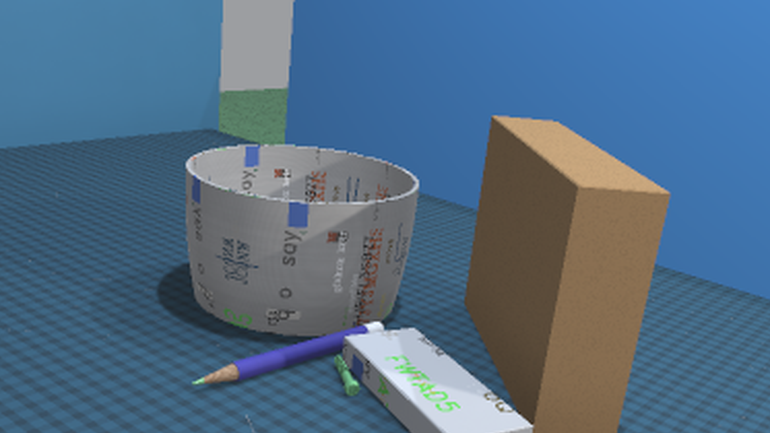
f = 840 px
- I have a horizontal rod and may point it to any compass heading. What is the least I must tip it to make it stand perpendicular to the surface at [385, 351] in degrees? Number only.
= 90
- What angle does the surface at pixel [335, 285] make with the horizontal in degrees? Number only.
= 84
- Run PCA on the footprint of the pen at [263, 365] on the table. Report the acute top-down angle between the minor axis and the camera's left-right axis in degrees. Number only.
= 45
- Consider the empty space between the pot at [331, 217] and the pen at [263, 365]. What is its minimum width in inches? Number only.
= 0.3
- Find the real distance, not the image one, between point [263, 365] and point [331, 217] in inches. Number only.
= 3.6
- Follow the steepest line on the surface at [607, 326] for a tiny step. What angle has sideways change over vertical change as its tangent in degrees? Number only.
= 0
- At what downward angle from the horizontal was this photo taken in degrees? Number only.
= 16
